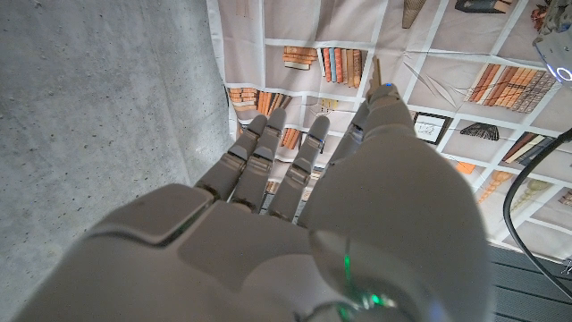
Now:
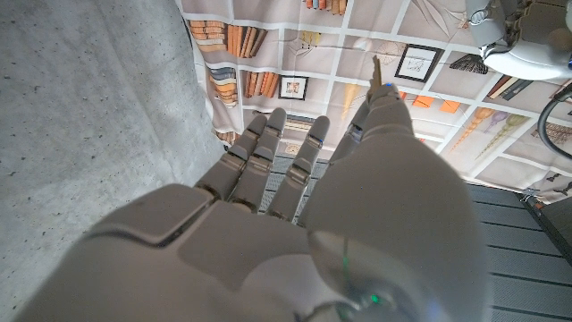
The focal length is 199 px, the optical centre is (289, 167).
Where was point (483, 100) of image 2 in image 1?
[499, 164]
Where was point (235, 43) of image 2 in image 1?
[264, 105]
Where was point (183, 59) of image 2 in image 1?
[219, 113]
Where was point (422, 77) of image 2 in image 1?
[434, 140]
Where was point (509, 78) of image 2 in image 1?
[523, 145]
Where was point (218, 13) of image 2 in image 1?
[252, 82]
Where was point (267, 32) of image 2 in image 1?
[292, 98]
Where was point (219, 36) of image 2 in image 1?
[251, 99]
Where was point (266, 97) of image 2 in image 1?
[287, 148]
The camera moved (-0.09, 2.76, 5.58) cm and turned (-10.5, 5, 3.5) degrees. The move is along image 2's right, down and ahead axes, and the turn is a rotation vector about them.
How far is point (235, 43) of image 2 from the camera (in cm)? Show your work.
Same point in image 1: (264, 105)
Lens distortion: small, but non-square pixels can throw off triangulation
Depth ≈ 71.4 cm
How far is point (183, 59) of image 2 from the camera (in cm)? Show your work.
Same point in image 1: (219, 113)
Lens distortion: small, but non-square pixels can throw off triangulation
Depth ≈ 87.6 cm
